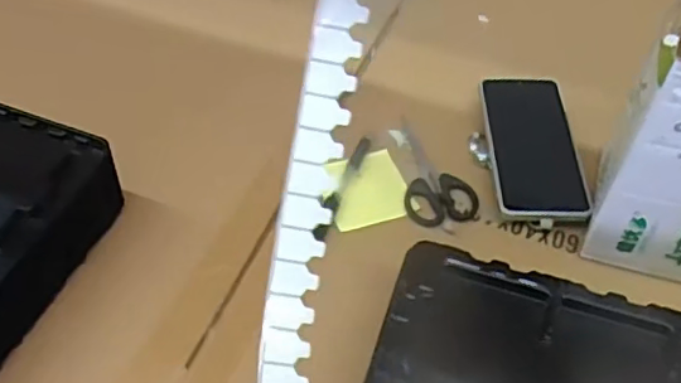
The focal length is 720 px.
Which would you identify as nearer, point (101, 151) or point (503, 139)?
point (101, 151)

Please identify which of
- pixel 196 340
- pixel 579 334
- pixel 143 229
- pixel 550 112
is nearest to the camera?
pixel 579 334

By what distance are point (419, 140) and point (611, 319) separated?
0.254 metres

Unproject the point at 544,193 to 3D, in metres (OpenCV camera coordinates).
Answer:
(0.177, 0.002, 0.629)

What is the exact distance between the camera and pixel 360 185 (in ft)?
2.110

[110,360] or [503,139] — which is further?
[503,139]

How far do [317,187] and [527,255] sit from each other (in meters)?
0.252

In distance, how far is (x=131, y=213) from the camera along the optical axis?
0.623 m

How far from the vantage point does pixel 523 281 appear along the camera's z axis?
50.4 cm

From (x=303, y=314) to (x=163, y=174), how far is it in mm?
473

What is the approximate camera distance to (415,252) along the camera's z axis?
1.707 feet

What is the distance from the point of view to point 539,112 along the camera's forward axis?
0.678 meters

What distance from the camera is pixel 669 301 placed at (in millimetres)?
586

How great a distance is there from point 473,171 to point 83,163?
33.2 cm

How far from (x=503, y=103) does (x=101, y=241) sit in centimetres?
38.4

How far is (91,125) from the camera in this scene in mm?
861

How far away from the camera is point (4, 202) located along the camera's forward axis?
0.531 m

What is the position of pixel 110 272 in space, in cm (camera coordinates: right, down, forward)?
(-18.5, 6.5, 58.1)

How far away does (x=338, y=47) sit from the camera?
0.418 metres

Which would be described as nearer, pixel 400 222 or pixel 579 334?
pixel 579 334

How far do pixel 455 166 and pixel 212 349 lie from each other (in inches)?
10.71

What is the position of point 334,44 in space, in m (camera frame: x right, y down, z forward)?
(-0.003, -0.085, 0.418)

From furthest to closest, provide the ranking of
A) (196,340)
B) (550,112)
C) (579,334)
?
1. (550,112)
2. (196,340)
3. (579,334)
